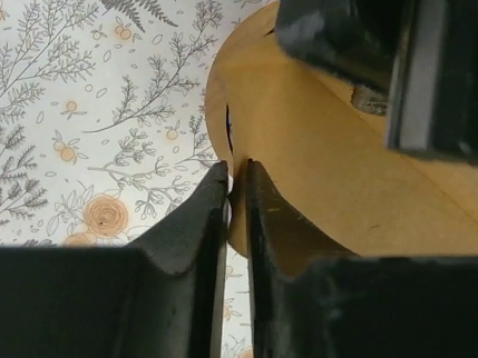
Quick one: fingertip distance to the coffee filter at (347, 170)?
(a) 2.5 cm
(b) 5.4 cm
(b)
